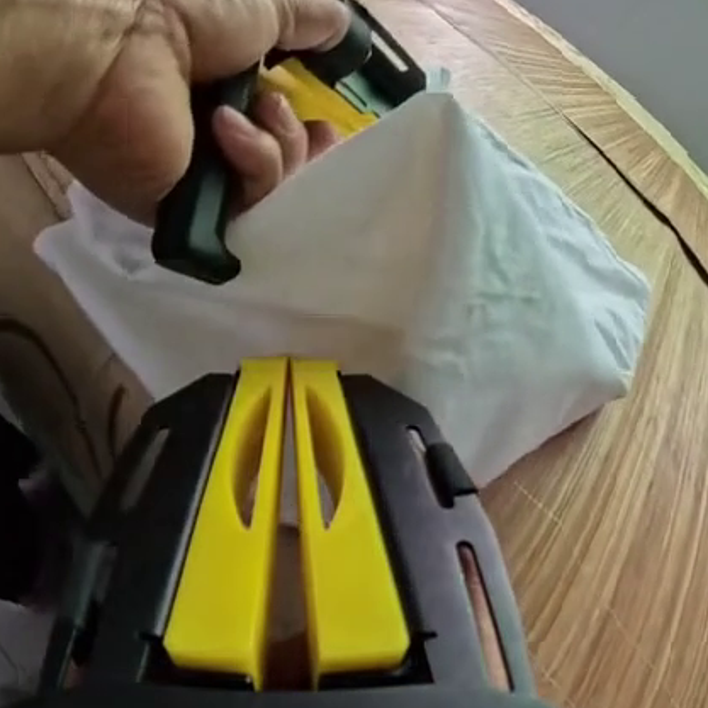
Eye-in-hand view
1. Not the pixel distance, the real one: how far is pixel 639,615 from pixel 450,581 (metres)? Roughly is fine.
0.26
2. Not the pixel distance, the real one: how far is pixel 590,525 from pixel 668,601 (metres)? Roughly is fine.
0.10
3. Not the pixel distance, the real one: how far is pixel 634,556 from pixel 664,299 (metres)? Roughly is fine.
0.35
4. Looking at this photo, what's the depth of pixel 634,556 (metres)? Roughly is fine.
0.26
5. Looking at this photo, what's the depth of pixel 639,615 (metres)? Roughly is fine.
0.24
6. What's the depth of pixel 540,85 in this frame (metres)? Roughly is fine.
0.72
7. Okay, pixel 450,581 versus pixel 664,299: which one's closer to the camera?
pixel 450,581
